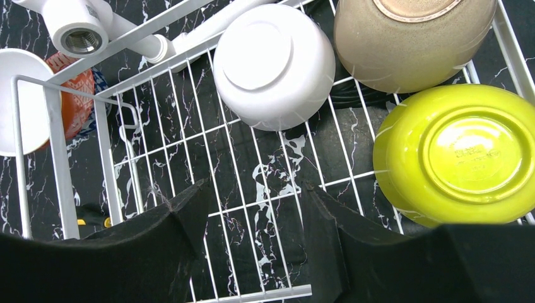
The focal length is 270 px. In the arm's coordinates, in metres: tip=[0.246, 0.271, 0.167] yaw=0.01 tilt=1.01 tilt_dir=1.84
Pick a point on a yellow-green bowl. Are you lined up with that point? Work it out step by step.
Yellow-green bowl: pixel (453, 148)
Spot straight below the gripper: (312, 181)
Error right in the picture ≈ 0.107 m
Error up in the picture ≈ 0.022 m
Picture right, in the arm's axes = (cos(yaw), sin(yaw)) = (cos(0.01), sin(0.01)) = (1.000, 0.010)
Picture up, in the arm's axes = (-sin(yaw), cos(yaw)) = (-0.010, 1.000)
Move = error right × picture right + error up × picture up = 0.107 × (1.000, 0.010) + 0.022 × (-0.010, 1.000) = (0.107, 0.023) m
Target = tip + move = (0.246, 0.271) + (0.107, 0.023) = (0.353, 0.294) m
Length of the move = √(0.107² + 0.023²) = 0.109 m
Lined up (within 0.02 m)? 0.109 ≥ 0.02, so no
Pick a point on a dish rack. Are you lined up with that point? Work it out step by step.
Dish rack: pixel (164, 20)
Spot straight below the gripper: (312, 181)
Error right in the picture ≈ -0.102 m
Error up in the picture ≈ 0.140 m
Picture right, in the arm's axes = (cos(yaw), sin(yaw)) = (cos(0.01), sin(0.01)) = (1.000, 0.010)
Picture up, in the arm's axes = (-sin(yaw), cos(yaw)) = (-0.010, 1.000)
Move = error right × picture right + error up × picture up = -0.102 × (1.000, 0.010) + 0.140 × (-0.010, 1.000) = (-0.103, 0.139) m
Target = tip + move = (0.246, 0.271) + (-0.103, 0.139) = (0.143, 0.410) m
Length of the move = √((-0.103)² + 0.139²) = 0.173 m
Lined up (within 0.02 m)? 0.173 ≥ 0.02, so no
